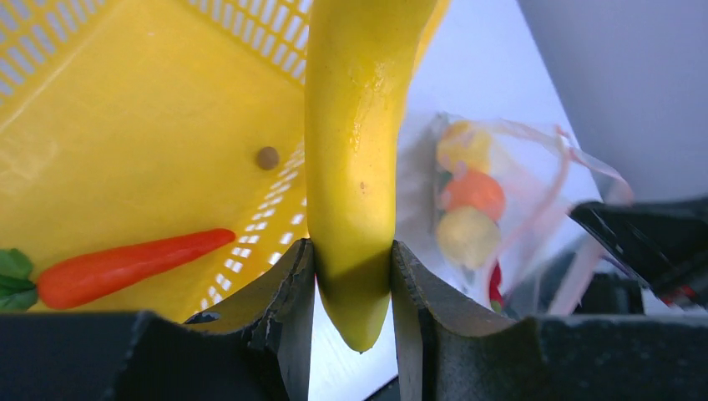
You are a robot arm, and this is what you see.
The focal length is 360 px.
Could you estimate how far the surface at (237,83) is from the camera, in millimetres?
443 mm
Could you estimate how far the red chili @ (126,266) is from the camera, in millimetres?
344 mm
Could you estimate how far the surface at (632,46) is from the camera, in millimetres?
609 mm
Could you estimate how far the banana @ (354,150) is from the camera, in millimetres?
117 mm
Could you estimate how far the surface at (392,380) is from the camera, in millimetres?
484 mm
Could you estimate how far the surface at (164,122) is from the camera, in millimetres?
403 mm
